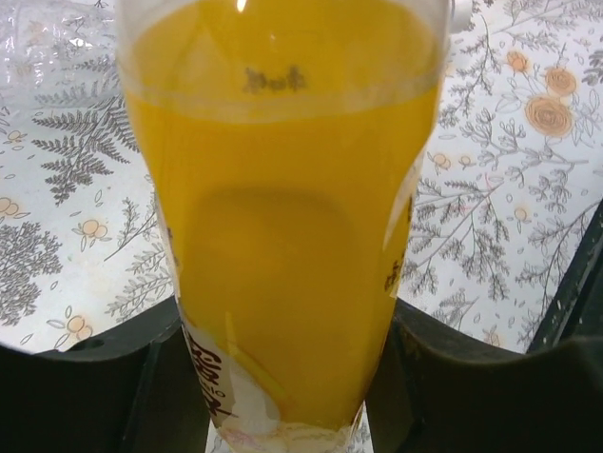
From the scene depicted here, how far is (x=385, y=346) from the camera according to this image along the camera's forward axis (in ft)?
0.309

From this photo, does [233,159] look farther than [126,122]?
No

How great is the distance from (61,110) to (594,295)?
398mm

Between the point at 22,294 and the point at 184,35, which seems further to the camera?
the point at 22,294

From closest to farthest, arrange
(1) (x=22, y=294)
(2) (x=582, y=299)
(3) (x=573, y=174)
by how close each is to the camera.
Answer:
(1) (x=22, y=294)
(2) (x=582, y=299)
(3) (x=573, y=174)

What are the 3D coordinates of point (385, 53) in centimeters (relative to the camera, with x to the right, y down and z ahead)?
(1.5, -3.1, 6.7)

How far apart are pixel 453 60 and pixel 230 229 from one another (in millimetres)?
314

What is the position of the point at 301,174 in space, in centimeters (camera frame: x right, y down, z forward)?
(0.0, -0.9, 6.6)

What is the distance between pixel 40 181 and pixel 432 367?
0.272 m

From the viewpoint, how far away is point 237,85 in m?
0.063

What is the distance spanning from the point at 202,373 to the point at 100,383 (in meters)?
0.041

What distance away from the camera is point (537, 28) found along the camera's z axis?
338 millimetres

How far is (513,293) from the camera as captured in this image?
250 mm

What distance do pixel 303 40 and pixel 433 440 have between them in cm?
7.5

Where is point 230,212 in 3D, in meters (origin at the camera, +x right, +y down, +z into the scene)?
(-0.013, -0.003, 0.070)

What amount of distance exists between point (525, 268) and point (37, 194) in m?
0.332

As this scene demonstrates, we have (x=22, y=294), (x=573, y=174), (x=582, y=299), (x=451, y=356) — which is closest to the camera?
(x=451, y=356)

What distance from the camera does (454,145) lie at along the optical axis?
0.285m

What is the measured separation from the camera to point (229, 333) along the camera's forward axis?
0.079 meters

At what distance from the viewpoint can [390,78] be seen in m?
0.069

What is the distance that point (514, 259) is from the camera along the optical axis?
0.258 metres

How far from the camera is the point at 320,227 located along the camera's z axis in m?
0.070

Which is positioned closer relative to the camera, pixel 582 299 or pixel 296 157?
pixel 296 157
